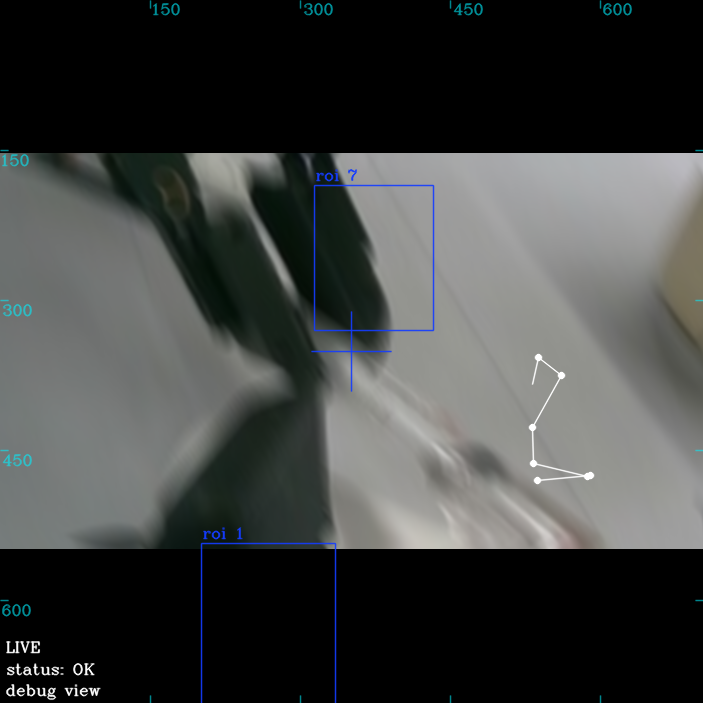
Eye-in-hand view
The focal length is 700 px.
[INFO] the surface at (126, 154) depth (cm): 12
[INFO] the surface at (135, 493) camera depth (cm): 19
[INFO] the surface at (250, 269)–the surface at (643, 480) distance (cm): 13
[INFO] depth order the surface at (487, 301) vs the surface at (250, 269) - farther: surface at (487, 301)
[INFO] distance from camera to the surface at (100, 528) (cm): 18
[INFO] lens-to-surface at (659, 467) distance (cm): 20
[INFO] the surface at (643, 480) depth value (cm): 19
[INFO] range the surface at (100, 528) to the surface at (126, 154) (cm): 10
